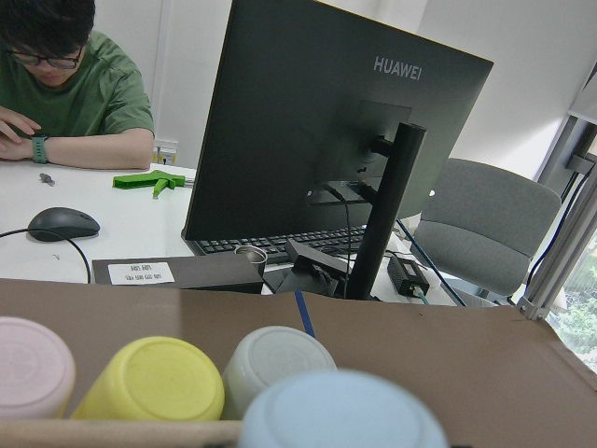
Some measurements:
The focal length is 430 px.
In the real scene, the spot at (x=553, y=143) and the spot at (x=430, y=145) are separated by 170.4 centimeters, point to point.
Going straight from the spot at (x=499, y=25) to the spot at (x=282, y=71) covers 163.6 centimeters.
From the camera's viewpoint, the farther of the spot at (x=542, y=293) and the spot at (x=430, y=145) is the spot at (x=430, y=145).
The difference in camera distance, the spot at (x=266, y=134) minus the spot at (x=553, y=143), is -157.3 centimeters.
